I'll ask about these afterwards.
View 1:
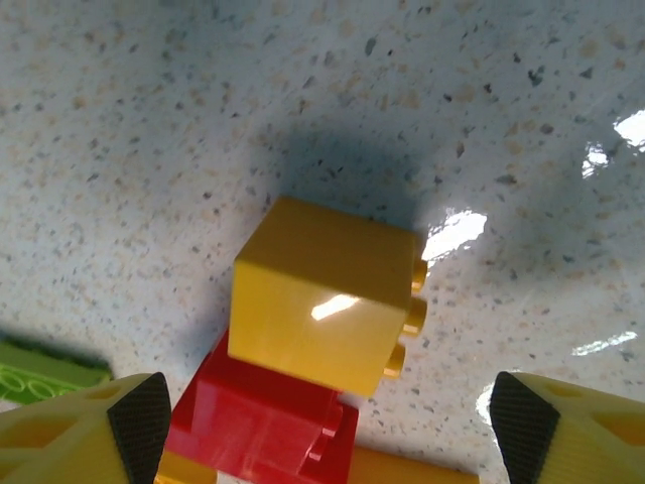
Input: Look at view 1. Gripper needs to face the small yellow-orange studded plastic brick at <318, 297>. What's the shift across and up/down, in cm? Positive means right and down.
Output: [-0.2, -2.5]
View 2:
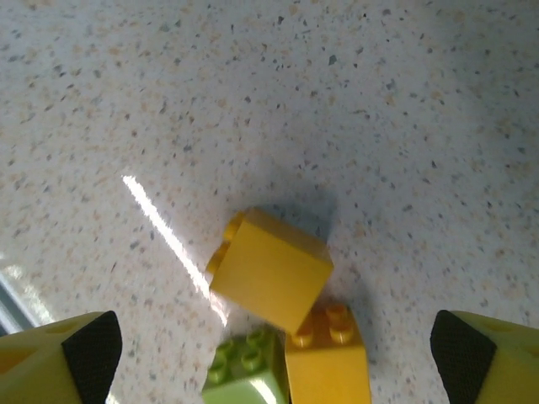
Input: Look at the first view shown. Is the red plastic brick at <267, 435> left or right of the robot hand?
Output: left
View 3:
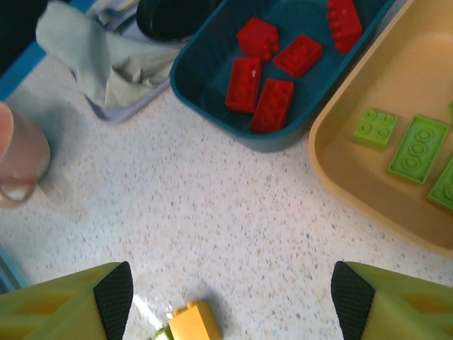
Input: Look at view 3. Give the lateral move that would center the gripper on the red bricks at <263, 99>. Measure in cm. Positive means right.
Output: +3.8
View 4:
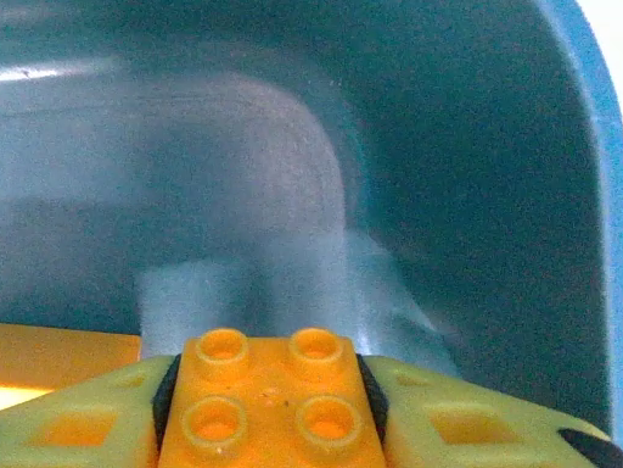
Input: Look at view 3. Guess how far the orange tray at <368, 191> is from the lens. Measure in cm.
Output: 27.1
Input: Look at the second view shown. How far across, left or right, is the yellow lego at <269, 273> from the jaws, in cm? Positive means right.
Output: -0.2
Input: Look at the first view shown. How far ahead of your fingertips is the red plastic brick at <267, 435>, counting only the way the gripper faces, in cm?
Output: 1.2
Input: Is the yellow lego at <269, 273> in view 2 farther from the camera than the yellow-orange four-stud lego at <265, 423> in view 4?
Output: yes
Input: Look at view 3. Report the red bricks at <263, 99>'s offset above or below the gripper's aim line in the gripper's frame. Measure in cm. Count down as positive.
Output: -0.8
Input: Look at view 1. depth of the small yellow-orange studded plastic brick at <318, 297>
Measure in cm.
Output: 8.4
